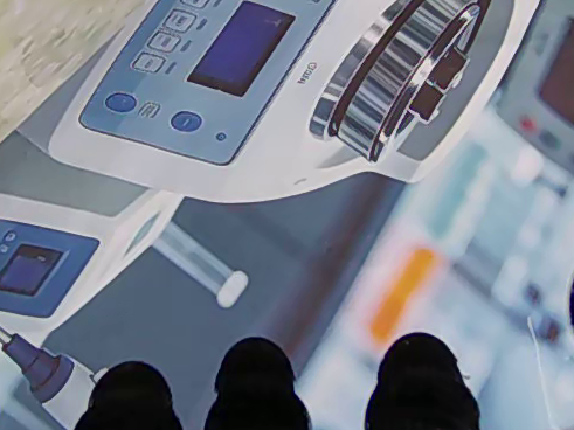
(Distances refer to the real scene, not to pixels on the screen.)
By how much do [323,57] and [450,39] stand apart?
0.19 meters

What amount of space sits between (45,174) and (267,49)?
0.28 m

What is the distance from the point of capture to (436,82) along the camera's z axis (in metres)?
0.78

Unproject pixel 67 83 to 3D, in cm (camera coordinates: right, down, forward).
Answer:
(-22.4, -13.4, 62.7)

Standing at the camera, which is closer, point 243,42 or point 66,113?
point 66,113

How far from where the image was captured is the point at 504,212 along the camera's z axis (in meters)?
0.76

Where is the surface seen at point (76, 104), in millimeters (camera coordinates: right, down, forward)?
(-213, -112, 626)

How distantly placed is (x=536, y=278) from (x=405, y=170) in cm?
19.2

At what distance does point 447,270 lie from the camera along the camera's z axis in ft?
2.35

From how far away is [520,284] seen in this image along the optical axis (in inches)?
29.34

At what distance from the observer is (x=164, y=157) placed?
642 mm

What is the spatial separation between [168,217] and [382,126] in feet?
0.89

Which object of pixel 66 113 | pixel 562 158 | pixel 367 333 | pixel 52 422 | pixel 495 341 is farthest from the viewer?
pixel 562 158

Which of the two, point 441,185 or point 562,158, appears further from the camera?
point 562,158

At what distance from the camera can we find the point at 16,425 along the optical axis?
1.798 feet

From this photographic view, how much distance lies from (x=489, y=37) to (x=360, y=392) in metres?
0.48

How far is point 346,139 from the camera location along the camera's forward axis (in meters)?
0.72

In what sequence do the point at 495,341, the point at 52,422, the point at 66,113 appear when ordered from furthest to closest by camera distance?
the point at 495,341
the point at 66,113
the point at 52,422

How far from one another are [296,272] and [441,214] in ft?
0.62

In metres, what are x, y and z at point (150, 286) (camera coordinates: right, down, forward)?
(-0.130, 0.067, 0.607)

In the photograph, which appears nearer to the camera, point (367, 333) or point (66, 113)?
point (66, 113)

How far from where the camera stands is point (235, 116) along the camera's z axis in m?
0.68

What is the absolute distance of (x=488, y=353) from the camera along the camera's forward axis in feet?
2.31
